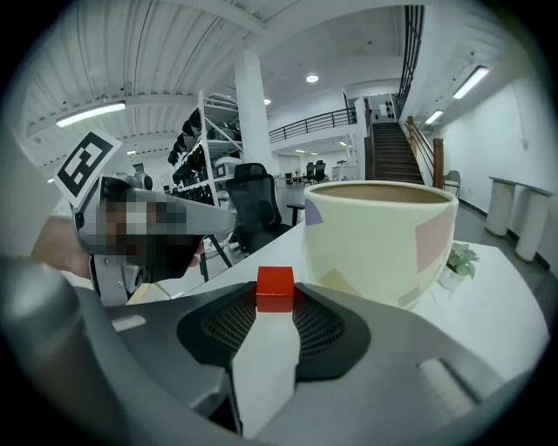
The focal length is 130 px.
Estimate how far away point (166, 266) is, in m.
0.105
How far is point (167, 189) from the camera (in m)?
4.080
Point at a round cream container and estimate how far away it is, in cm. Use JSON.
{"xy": [384, 244], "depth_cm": 7.3}
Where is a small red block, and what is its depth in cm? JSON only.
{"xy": [275, 287], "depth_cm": 8.7}
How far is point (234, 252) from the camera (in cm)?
149.2
